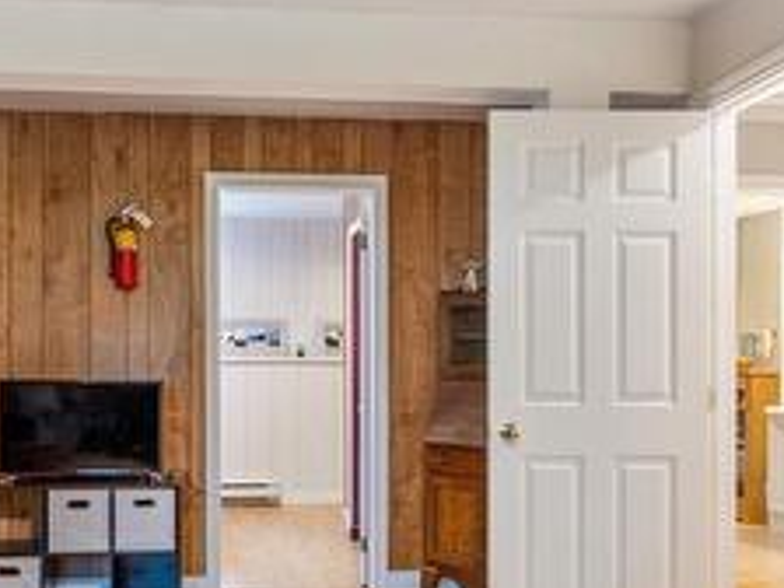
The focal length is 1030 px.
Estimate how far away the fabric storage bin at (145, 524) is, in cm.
474.6
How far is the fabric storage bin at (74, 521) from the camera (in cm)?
470.3
